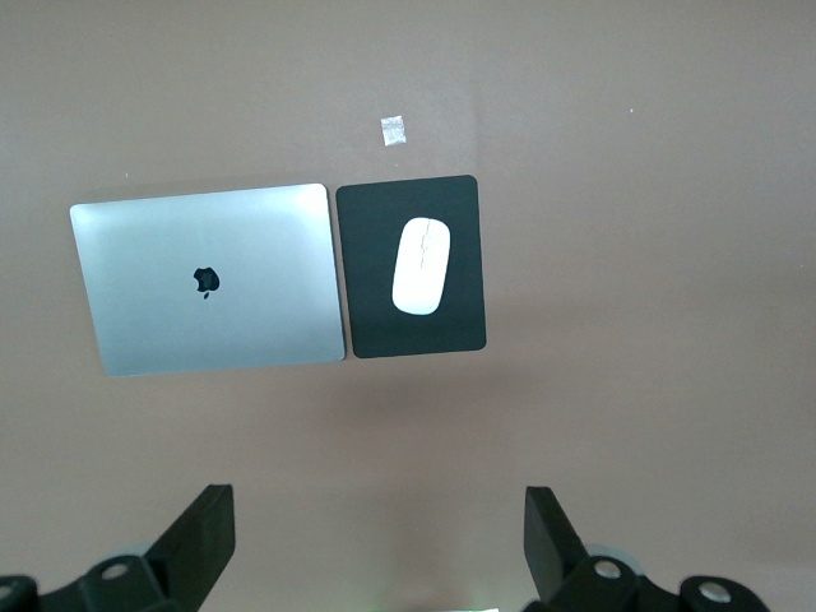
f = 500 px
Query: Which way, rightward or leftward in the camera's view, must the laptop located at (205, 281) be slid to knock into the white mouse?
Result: rightward
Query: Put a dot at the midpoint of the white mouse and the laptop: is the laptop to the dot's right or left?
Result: left
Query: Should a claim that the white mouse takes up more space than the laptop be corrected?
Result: yes
